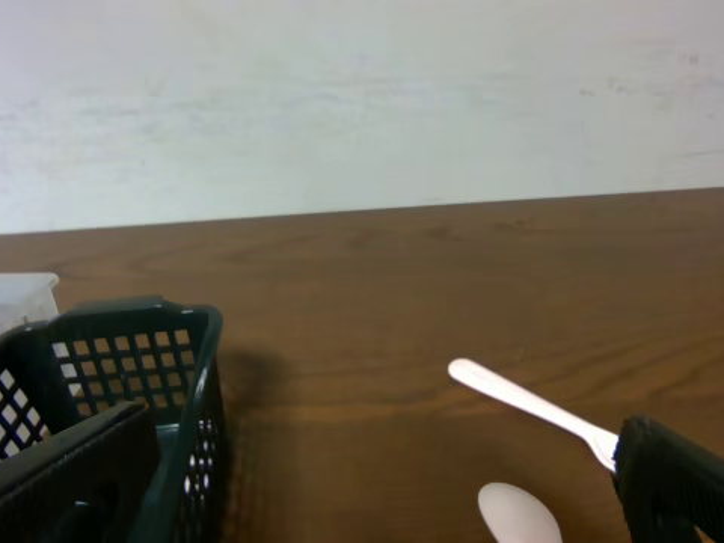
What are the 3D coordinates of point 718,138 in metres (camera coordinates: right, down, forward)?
(0.449, -0.168, 0.591)

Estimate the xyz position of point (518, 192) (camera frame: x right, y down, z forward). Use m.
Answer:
(0.201, -0.102, 0.621)

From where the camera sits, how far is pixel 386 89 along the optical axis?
1.814 ft

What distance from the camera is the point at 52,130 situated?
1.857ft

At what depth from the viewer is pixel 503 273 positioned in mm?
474

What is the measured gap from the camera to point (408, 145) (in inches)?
23.11

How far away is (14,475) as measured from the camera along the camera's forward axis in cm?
6.8

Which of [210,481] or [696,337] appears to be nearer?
[210,481]

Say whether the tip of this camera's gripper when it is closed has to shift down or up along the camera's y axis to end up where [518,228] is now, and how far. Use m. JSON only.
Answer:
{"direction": "up", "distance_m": 0.084}

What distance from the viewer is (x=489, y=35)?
0.527 m

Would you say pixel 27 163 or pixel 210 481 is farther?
pixel 27 163

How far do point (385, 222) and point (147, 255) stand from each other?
27.5 centimetres

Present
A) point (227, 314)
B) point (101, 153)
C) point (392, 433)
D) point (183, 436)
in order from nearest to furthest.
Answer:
1. point (183, 436)
2. point (392, 433)
3. point (227, 314)
4. point (101, 153)

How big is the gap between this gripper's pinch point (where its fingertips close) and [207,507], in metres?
0.202

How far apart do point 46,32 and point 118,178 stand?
6.42 inches

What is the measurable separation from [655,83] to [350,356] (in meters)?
0.488

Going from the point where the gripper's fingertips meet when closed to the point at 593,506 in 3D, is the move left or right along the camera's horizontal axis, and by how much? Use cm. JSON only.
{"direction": "right", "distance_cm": 12.2}

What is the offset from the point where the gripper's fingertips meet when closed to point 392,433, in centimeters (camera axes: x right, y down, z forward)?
(1.7, 7.0, 22.0)

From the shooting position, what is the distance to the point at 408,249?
0.531 meters

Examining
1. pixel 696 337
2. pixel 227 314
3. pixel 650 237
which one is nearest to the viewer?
pixel 696 337

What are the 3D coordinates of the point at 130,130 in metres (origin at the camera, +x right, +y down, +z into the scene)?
(-0.265, -0.162, 0.568)

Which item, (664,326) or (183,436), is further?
(664,326)

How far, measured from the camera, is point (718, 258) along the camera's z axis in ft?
1.541

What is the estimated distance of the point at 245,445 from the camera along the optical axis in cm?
31.5

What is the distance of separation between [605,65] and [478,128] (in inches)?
6.21

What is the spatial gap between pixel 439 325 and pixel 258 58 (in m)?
0.349

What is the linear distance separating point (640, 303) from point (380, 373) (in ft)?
0.783
